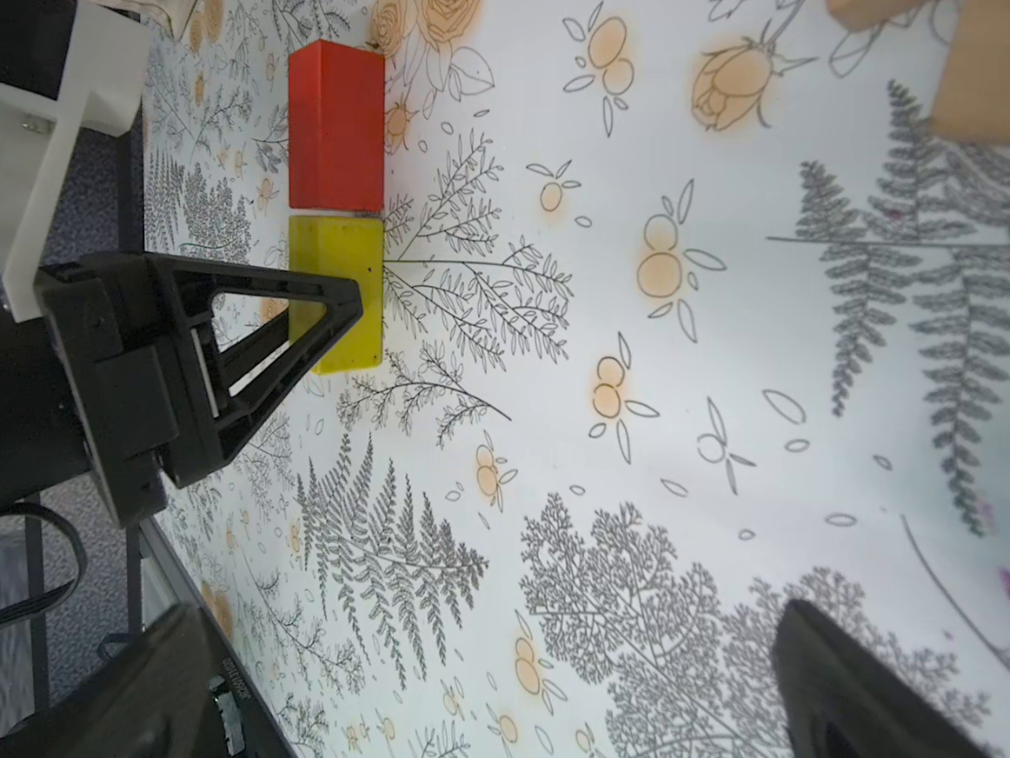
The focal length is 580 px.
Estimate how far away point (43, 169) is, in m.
0.17
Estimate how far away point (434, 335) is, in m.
0.22
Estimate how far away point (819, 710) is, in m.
0.09
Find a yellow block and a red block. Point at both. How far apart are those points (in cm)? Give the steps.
Yellow block: pixel (331, 243), depth ≈ 23.2 cm
Red block: pixel (337, 76), depth ≈ 22.8 cm
Gap across the image ≈ 6.1 cm
Depth gap = 23.2 − 22.8 = 0.4 cm
Straight-line distance = √(gap across the image² + depth gap²) = √(6.1² + 0.4²) = 6.1 cm
